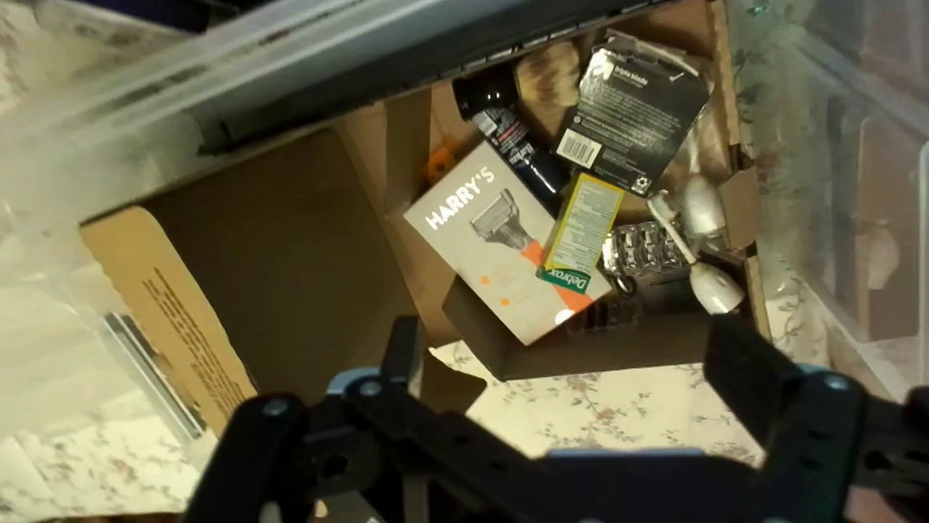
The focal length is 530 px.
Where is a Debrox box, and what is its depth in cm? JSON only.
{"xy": [585, 225], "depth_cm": 47.6}
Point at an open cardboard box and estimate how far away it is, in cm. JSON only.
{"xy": [616, 348], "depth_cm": 49.9}
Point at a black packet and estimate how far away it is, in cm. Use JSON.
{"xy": [636, 109], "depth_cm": 43.2}
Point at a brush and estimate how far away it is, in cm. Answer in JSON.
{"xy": [551, 73], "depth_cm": 42.7}
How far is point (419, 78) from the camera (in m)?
0.395
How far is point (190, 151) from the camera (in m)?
0.473
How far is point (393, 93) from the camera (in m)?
0.408
